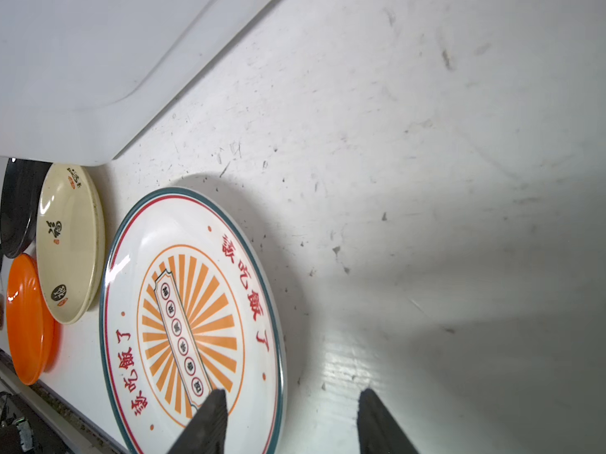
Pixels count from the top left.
### Should a rope on the plastic bin located at 25,64 be pulled leftwards to centre it in the frame?
no

### If only the right half of the picture were kept, would the part of the plastic bin located at 25,64 be cropped out?
yes

